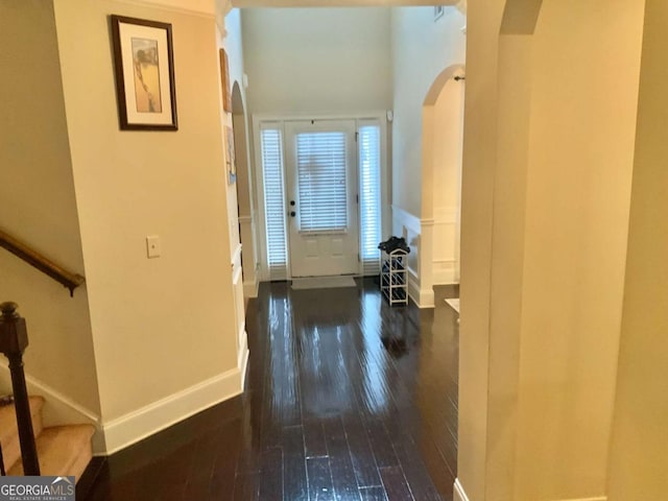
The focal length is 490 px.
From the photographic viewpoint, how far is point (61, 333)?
2590mm

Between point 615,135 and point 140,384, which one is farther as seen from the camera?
point 140,384

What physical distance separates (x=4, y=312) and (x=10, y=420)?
122cm

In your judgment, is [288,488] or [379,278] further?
[379,278]

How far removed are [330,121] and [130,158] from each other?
3.75 m

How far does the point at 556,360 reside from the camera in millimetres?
1861

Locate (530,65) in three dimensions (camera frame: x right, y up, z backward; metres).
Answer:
(0.62, 0.58, -1.55)

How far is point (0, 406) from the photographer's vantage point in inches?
96.7

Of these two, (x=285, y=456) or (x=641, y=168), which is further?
(x=285, y=456)

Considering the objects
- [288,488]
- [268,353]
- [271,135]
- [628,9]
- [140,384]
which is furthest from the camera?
[271,135]

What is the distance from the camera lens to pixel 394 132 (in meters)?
6.00

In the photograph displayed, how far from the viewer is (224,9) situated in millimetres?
3242

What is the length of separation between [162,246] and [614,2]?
2404 millimetres

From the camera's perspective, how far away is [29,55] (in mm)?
2346

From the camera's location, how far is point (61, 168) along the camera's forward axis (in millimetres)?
2432

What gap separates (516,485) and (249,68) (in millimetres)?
5326

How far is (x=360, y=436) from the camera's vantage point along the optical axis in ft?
9.12

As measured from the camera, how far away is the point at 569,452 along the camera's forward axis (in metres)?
1.95

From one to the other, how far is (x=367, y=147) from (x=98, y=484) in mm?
4772

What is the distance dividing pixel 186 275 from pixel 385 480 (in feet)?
5.29

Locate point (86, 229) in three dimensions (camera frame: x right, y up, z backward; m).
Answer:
(-1.26, 0.11, -2.51)

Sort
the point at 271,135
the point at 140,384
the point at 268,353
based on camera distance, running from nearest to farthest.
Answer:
the point at 140,384 < the point at 268,353 < the point at 271,135

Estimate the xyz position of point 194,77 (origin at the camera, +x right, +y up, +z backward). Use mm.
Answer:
(-812, 1006, -2875)
